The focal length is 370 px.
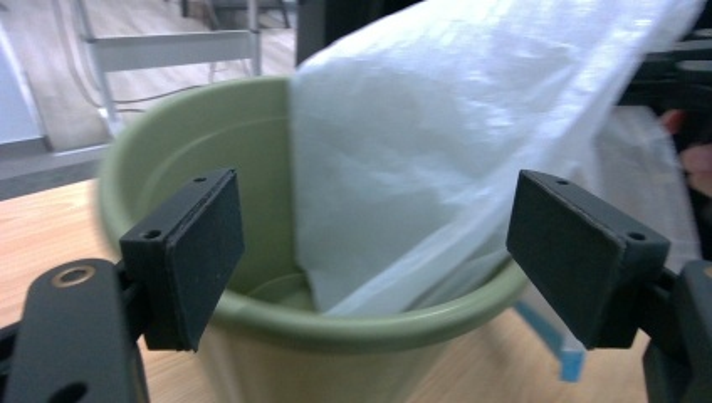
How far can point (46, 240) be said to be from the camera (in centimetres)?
36.5

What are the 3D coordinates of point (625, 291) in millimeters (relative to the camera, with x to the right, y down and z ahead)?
(53, 18, 71)

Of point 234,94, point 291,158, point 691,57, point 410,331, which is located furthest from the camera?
point 291,158

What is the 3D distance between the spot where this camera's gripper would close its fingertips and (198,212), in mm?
49

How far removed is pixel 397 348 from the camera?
0.116 meters

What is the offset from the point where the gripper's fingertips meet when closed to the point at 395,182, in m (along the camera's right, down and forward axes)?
(0.019, -0.007, 0.112)

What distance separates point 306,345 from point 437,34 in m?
0.180

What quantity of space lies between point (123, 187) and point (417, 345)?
0.139 meters

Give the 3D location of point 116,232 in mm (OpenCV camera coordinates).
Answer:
(-85, 11, 128)

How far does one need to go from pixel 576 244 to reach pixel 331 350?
75mm

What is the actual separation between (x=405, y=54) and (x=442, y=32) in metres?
0.024

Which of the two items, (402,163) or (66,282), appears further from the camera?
(402,163)

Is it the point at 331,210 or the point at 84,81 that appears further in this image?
the point at 84,81

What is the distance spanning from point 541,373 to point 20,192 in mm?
1683

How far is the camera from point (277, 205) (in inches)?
11.95

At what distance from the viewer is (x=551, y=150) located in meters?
0.167

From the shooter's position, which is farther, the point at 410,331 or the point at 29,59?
the point at 29,59

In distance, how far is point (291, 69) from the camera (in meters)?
2.588

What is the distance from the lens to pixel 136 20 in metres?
3.018

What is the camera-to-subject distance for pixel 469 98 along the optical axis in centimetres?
19.3

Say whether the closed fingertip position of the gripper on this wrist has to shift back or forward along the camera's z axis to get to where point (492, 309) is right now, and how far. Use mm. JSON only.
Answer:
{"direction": "forward", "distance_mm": 21}

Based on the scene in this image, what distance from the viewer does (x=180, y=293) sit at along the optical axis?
0.233 ft

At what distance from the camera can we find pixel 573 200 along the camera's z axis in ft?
0.276

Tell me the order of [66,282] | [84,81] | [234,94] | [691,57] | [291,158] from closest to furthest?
[66,282], [691,57], [234,94], [291,158], [84,81]

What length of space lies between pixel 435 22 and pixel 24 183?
168.5 cm

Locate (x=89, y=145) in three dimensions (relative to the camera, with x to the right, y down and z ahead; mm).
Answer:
(-1142, -242, 1550)

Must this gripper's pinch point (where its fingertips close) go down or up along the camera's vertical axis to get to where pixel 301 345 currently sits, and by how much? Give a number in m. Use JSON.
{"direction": "down", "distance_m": 0.049}
